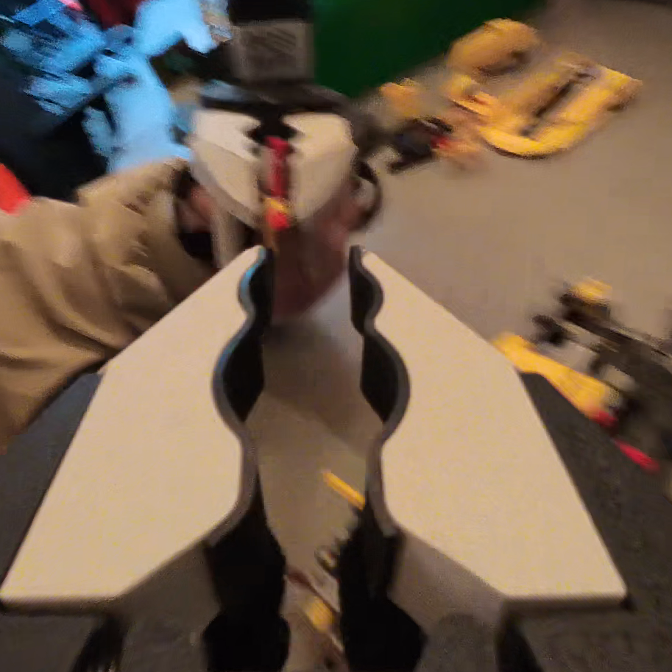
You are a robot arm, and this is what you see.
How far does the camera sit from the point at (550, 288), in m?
0.330 meters
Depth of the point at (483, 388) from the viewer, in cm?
9.3 centimeters
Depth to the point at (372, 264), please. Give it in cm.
12.5 centimeters
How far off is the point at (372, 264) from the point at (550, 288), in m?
0.233 meters
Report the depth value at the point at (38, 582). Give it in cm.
6.5 centimeters
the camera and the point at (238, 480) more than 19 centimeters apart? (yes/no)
No
